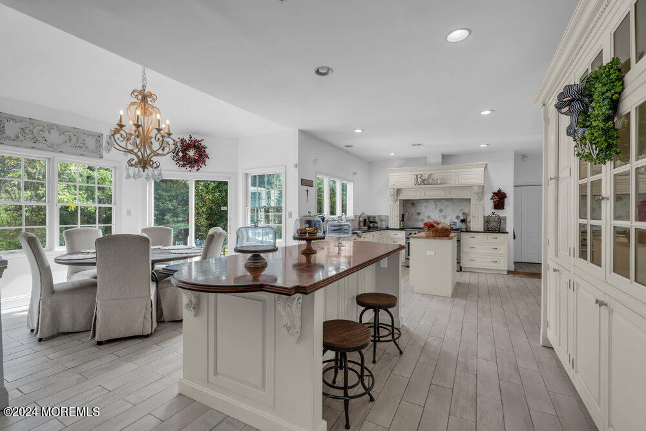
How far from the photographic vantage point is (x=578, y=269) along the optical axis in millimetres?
1983

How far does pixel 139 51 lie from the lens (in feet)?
8.32

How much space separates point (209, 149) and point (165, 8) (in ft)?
12.6

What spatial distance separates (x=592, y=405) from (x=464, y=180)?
5515 millimetres

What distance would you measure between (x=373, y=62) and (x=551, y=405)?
9.70 feet

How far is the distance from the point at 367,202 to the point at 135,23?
6.48 m

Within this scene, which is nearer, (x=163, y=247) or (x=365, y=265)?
(x=365, y=265)

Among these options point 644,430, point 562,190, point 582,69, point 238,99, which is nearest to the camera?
point 644,430

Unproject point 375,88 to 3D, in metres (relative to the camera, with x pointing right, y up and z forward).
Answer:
(0.59, 1.42, 3.39)

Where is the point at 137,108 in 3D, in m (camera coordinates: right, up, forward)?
(-2.02, 1.17, 3.30)

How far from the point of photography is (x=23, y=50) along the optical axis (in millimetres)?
2805

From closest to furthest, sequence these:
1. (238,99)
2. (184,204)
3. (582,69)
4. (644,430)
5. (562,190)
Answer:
(644,430)
(582,69)
(562,190)
(238,99)
(184,204)

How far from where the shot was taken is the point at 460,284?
534cm

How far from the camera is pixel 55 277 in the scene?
4.30 meters

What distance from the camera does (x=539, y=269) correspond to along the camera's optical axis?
670 centimetres

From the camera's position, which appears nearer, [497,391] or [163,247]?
[497,391]

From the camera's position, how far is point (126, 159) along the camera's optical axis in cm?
498

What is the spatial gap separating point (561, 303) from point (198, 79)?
3.83m

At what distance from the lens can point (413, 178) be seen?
718 centimetres

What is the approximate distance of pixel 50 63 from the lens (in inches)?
121

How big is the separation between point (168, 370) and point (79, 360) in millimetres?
833

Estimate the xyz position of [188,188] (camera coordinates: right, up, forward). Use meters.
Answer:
(-2.54, 0.51, 5.69)

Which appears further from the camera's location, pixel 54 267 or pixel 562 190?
pixel 54 267
